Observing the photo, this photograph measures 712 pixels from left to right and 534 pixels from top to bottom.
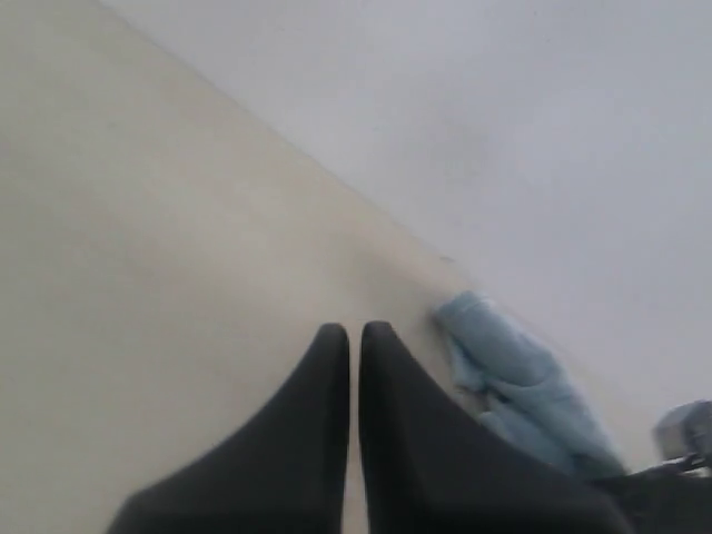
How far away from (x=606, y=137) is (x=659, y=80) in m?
0.077

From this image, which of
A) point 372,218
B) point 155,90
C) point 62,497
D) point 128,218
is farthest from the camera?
point 372,218

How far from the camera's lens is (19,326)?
0.277 metres

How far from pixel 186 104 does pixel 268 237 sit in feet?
0.578

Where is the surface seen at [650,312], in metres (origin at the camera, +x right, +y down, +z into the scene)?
(0.409, 0.097, 0.764)

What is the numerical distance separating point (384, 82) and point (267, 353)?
1.165 ft

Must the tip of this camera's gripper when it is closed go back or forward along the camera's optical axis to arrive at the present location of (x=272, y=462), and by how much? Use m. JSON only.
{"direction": "back", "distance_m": 0.056}

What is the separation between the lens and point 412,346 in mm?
552

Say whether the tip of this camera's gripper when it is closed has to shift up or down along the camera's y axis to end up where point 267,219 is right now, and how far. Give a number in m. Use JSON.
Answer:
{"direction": "up", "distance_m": 0.053}

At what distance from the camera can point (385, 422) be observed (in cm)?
7.7

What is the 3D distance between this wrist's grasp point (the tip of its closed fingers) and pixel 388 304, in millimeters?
461

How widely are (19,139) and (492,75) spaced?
45.9 centimetres

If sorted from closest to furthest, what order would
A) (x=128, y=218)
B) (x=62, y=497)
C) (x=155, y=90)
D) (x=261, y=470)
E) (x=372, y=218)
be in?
(x=261, y=470) < (x=62, y=497) < (x=128, y=218) < (x=155, y=90) < (x=372, y=218)

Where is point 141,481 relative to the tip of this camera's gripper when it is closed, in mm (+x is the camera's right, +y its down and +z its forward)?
(-104, 83, 146)

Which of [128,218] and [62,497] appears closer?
[62,497]

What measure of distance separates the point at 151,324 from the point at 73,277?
51 millimetres

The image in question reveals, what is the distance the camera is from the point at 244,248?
1.494ft

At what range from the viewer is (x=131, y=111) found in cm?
48.2

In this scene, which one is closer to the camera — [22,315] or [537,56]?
[22,315]

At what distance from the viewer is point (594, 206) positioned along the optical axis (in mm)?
692

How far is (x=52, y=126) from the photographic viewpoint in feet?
1.298

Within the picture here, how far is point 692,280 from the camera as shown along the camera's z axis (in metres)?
0.731

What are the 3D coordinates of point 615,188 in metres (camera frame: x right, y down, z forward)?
(0.319, -0.065, 0.674)

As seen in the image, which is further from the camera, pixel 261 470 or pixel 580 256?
pixel 580 256

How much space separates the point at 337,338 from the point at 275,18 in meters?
0.536

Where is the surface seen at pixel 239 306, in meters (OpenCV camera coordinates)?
(-0.084, 0.047, 0.400)

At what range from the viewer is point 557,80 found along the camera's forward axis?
0.607 metres
